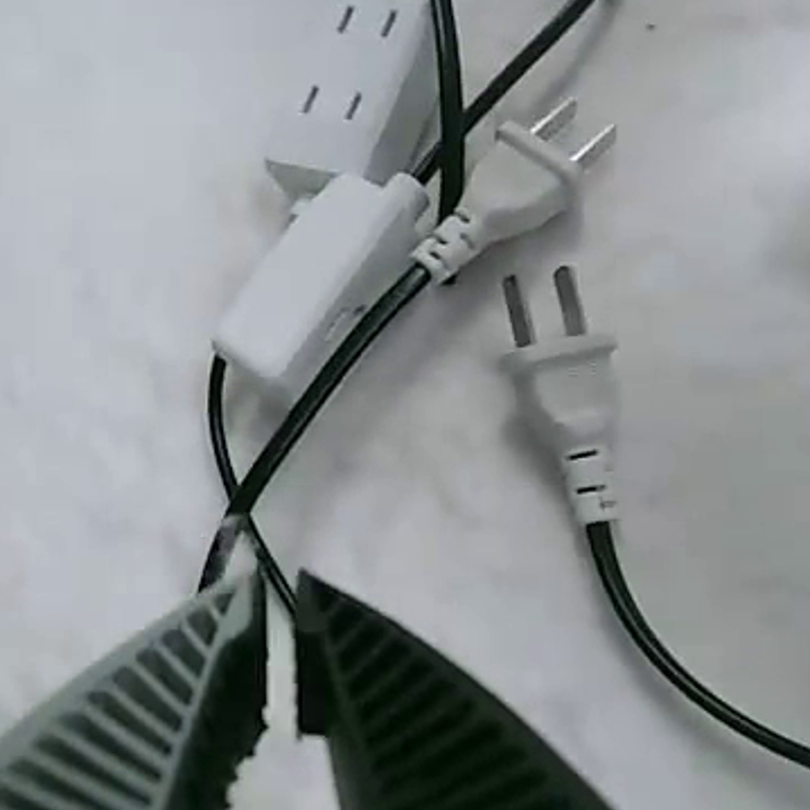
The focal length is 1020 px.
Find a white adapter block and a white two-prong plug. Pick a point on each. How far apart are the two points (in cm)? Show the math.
White adapter block: pixel (314, 292), depth ≈ 19.3 cm
White two-prong plug: pixel (562, 382), depth ≈ 19.8 cm
Gap across the image ≈ 5.1 cm
Depth gap = 19.8 − 19.3 = 0.5 cm
Total distance = √(gap across the image² + depth gap²) = √(5.1² + 0.5²) = 5.1 cm
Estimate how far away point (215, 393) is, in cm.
21.6
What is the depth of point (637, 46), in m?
0.208
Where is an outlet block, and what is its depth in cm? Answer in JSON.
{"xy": [348, 75], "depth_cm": 21.8}
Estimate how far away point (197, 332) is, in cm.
23.1
